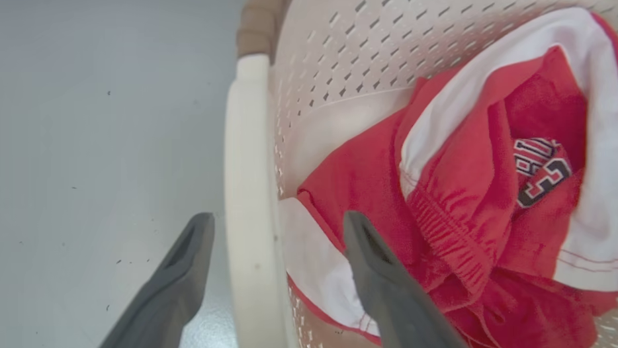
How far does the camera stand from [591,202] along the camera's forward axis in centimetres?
17.2

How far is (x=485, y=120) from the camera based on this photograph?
0.514ft

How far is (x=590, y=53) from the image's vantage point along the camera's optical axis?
0.180 meters

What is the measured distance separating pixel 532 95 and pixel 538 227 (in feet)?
0.246

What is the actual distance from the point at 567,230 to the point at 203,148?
0.218m

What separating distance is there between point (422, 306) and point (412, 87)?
18.3 centimetres

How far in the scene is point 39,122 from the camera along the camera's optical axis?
203mm

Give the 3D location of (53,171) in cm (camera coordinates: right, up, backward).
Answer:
(-17.4, 0.2, -20.4)

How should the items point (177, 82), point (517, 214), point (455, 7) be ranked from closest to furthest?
point (455, 7), point (517, 214), point (177, 82)

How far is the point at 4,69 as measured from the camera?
200 mm

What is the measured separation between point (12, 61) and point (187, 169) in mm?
142

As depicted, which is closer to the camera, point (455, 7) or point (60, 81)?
point (455, 7)

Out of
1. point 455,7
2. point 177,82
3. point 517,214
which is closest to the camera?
point 455,7

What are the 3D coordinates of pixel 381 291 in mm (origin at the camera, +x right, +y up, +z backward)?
(17, -28, -79)

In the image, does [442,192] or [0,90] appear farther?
[0,90]

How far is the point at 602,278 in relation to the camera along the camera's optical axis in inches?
6.86

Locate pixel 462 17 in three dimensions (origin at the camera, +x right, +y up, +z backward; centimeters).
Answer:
(7.7, 7.9, -16.7)

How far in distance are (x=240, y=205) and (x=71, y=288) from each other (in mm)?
211

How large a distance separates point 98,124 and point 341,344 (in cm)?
21.9

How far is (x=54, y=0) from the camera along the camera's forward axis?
20.6cm

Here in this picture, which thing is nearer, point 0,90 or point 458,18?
point 458,18

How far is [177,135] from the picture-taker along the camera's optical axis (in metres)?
0.218

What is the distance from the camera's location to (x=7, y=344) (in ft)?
0.646
